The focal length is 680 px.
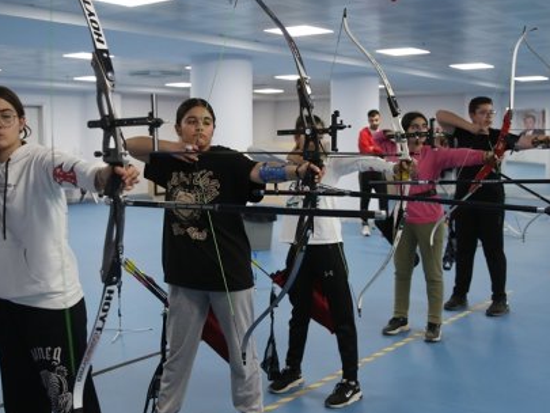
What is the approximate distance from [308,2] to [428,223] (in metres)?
2.65

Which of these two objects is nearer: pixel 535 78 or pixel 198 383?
pixel 198 383

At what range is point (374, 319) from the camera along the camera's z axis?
15.5ft

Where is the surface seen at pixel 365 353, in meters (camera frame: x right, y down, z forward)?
(0.54, 0.87, 3.98)

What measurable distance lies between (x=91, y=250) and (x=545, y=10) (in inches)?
221

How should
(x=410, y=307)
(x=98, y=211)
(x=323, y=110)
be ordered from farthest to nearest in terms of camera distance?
(x=323, y=110), (x=98, y=211), (x=410, y=307)

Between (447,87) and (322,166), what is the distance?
1299 cm

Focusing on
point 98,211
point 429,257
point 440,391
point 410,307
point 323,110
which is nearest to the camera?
point 440,391

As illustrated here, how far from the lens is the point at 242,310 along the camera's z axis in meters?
2.55

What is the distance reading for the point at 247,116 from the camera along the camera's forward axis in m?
8.85

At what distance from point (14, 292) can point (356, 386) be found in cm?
178

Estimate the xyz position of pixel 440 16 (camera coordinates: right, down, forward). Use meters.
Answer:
(1.63, -1.86, 6.59)

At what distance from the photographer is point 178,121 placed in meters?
2.61

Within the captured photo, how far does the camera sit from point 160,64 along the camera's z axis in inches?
409

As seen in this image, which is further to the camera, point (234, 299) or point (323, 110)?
point (323, 110)

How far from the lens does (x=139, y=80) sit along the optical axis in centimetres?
1342

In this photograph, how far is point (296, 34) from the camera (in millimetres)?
7549

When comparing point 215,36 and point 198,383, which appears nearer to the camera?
point 198,383

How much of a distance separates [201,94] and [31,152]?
22.3 feet

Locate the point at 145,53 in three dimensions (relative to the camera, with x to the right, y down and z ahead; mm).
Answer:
(-1642, -1950, 8723)

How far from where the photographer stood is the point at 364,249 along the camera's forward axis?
788 centimetres

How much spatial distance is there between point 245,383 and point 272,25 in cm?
507

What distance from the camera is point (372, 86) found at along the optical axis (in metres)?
10.8
